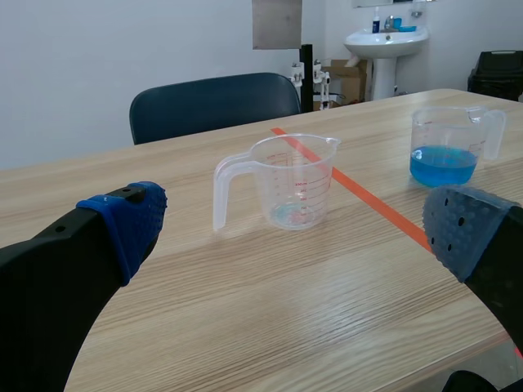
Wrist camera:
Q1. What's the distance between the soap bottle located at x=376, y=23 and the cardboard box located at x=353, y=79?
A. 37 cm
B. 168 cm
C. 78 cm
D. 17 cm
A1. A

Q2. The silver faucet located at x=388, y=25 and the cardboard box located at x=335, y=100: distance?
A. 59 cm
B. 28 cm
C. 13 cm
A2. A

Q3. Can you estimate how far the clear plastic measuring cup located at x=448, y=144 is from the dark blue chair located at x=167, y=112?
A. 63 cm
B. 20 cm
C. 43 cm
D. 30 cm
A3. A

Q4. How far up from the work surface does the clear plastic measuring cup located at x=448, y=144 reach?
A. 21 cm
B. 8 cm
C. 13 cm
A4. B

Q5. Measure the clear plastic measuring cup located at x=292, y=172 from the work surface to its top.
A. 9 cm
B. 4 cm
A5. A

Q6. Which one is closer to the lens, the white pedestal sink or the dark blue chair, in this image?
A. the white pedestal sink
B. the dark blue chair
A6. B

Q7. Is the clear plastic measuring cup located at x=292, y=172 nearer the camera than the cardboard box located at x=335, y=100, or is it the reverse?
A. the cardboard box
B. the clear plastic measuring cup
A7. B

